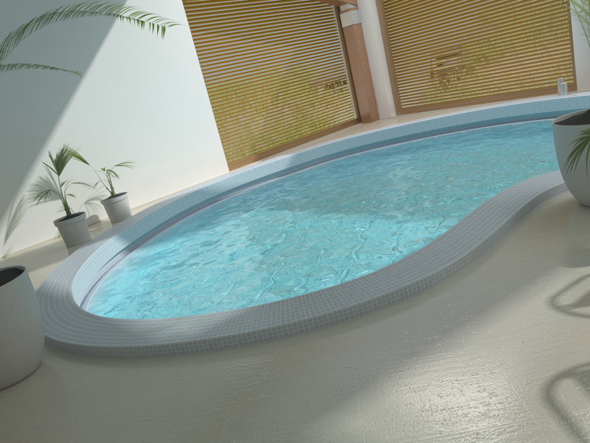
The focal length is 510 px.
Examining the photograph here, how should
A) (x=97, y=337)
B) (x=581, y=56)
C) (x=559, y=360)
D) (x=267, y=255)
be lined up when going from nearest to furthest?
1. (x=559, y=360)
2. (x=97, y=337)
3. (x=267, y=255)
4. (x=581, y=56)

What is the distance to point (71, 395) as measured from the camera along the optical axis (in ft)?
9.58

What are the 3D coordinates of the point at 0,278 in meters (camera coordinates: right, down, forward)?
(-1.84, 0.36, 3.20)

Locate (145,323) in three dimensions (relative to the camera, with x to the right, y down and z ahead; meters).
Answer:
(-1.01, 0.69, 3.47)

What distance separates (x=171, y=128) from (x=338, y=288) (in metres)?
6.33

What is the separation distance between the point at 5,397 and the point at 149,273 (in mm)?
2625

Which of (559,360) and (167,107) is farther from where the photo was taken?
(167,107)

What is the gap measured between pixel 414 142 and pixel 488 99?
2.08 m

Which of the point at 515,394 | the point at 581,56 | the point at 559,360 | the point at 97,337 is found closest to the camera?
the point at 515,394

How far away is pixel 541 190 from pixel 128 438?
3529 millimetres

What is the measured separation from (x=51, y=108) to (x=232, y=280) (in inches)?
177

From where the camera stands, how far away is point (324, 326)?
2988 millimetres

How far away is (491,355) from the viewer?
2350 mm

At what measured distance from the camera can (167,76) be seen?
8.68 meters

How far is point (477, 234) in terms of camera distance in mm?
3568

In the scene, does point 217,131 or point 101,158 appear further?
point 217,131

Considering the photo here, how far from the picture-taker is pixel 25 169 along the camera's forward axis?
724 centimetres

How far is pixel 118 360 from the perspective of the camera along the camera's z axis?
10.5ft

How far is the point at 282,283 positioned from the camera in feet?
14.7

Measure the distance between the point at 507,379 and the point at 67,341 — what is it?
9.19 feet

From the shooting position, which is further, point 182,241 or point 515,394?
point 182,241

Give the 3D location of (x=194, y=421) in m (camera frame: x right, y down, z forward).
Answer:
(-0.47, 0.94, 2.40)

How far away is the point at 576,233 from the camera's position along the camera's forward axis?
134 inches
